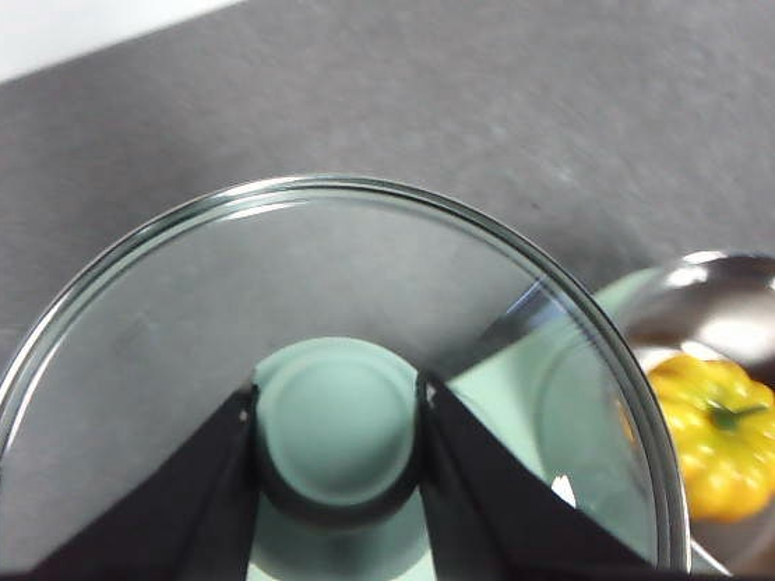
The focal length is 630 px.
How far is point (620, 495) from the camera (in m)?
0.15
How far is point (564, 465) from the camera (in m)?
0.31
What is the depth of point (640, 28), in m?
0.58
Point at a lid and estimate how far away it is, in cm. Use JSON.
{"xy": [414, 256], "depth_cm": 42.3}
